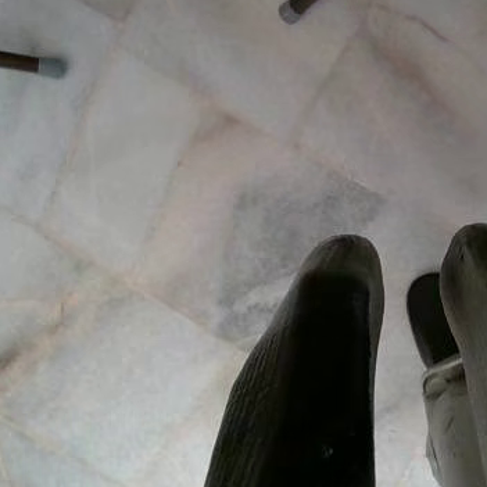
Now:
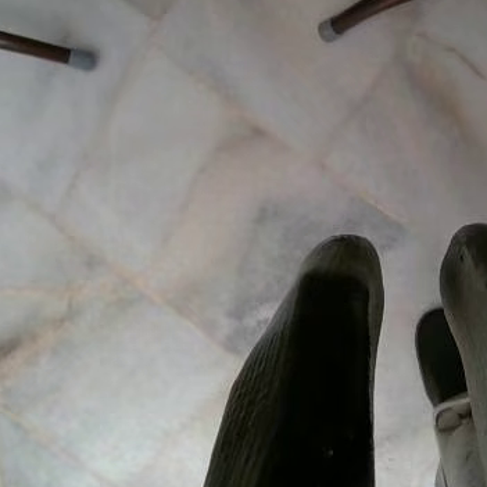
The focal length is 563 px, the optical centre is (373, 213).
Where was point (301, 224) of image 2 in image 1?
[281, 205]
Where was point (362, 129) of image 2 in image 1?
[332, 106]
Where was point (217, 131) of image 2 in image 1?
[190, 123]
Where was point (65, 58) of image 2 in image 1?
[35, 67]
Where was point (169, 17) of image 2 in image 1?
[133, 16]
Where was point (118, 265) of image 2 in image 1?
[106, 266]
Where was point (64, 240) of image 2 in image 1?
[51, 247]
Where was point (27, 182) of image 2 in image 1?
[9, 194]
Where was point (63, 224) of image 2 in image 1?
[48, 231]
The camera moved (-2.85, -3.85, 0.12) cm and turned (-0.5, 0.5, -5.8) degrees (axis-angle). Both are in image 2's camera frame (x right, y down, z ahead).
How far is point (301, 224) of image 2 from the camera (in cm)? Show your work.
Match in image 1: (281, 205)
Lens distortion: small
Corrected for the turn = (281, 205) rotated by (0.5, -0.5, 5.8) degrees = (277, 191)
Parallax in y = 191 − 224 = -33 px
Pixels from centre = 191 − 213 = -22 px
Depth = (focal length × move down − pixels from centre × move ahead) / parallax = (563 × (-3.85) − (-22) × 0.12) / (-33) = (-2167.55 − (-2.64)) / (-33) = -2164.91 / (-33) = 65.6 cm
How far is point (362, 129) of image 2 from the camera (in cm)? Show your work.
Match in image 1: (332, 106)
Lens distortion: small
Corrected for the turn = (332, 106) rotated by (0.5, -0.5, 5.8) degrees = (338, 97)
Parallax in y = 97 − 129 = -32 px
Pixels from centre = 97 − 213 = -116 px
Depth = (focal length × move down − pixels from centre × move ahead) / parallax = (563 × (-3.85) − (-116) × 0.12) / (-32) = (-2167.55 − (-13.92)) / (-32) = -2153.63 / (-32) = 67.3 cm
